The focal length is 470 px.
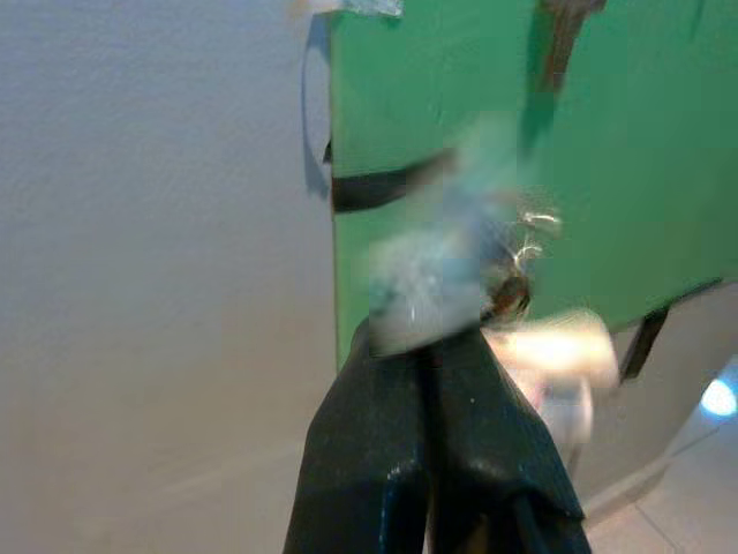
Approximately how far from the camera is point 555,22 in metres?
0.203

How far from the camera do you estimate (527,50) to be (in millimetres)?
204

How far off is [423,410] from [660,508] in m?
1.082

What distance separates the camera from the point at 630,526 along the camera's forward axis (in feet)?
2.839

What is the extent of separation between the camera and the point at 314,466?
61 millimetres

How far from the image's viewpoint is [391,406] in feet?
0.203

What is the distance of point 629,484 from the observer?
900 millimetres

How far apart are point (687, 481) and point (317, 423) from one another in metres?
1.150

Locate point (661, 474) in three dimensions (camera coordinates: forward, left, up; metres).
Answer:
(0.945, -0.582, -0.402)

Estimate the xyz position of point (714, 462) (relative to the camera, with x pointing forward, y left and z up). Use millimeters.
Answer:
(973, -708, -387)

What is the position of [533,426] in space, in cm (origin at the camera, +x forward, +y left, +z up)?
(6.2, -2.1, -2.0)

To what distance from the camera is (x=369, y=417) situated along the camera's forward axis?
2.41 inches

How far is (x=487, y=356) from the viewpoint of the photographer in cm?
6.9

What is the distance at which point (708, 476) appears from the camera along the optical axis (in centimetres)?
94.9
